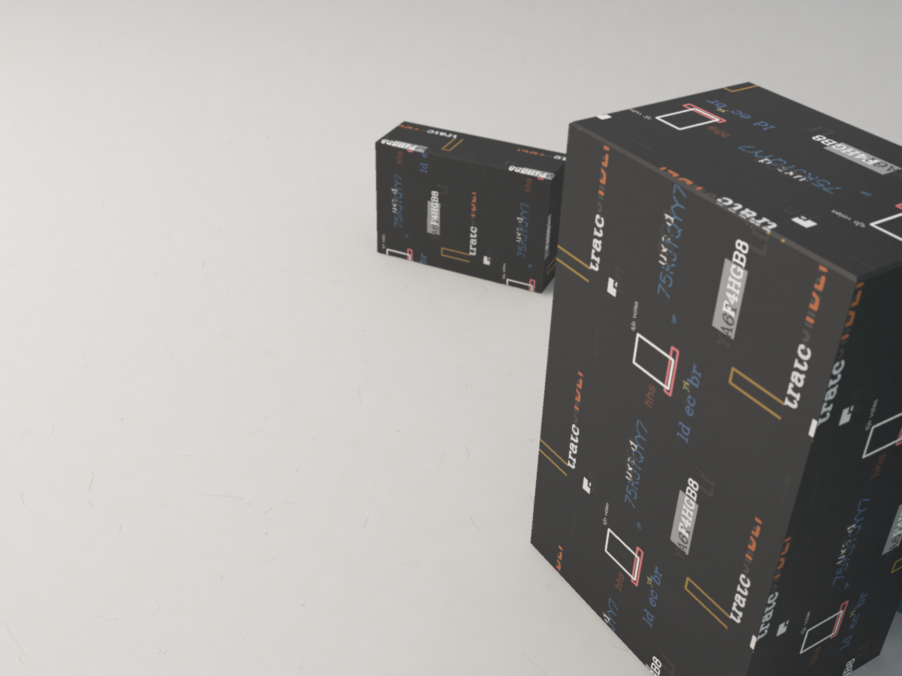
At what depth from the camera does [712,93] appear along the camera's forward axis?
29.6 centimetres

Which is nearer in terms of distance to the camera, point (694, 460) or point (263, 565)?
point (694, 460)

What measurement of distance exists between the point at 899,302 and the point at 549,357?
0.12m

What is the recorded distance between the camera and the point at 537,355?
46.2 cm

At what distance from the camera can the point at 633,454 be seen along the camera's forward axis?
293 mm

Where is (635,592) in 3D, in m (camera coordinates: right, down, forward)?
(0.056, 0.077, 0.313)

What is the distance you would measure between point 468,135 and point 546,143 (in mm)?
164

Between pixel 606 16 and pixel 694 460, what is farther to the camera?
pixel 606 16

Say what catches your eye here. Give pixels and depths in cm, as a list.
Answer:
- box (469, 204): 49.7 cm

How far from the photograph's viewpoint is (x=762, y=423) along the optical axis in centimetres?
24.4

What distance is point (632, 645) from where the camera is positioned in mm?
323

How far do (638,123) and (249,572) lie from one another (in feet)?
0.64

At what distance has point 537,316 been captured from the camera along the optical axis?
48.9cm

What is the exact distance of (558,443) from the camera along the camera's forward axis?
1.075 feet

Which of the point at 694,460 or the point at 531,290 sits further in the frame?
the point at 531,290

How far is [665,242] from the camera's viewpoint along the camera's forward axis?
0.26 m

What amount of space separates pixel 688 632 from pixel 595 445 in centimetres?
5.9

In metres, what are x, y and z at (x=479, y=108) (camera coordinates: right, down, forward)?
(0.020, -0.159, 0.711)
